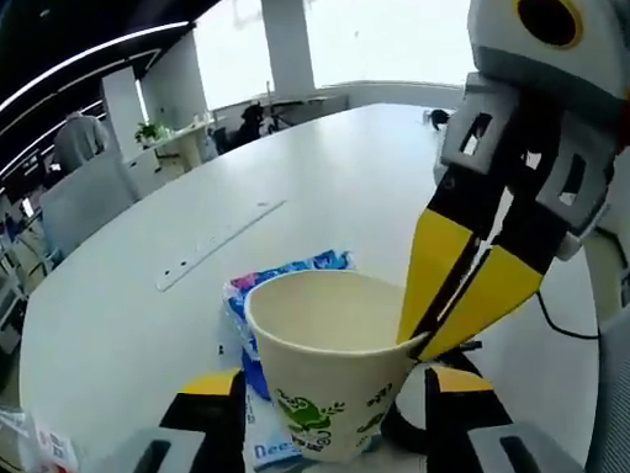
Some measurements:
**Question:** How far does the camera sit from point (441,336) (inches)? Round it.
**Answer:** Approx. 3 inches.

**Question:** What's the length of the vector from point (250,304) to point (135,298) (inches)? Round it.
**Answer:** Approx. 15 inches.

**Question:** How much deeper does point (405,245) sit in the image than point (337,329) (inches)? Round it.
**Answer:** Approx. 9 inches.

**Question:** Now determine: point (250,304) or point (204,203), which is farther from the camera?
**Answer:** Point (204,203).

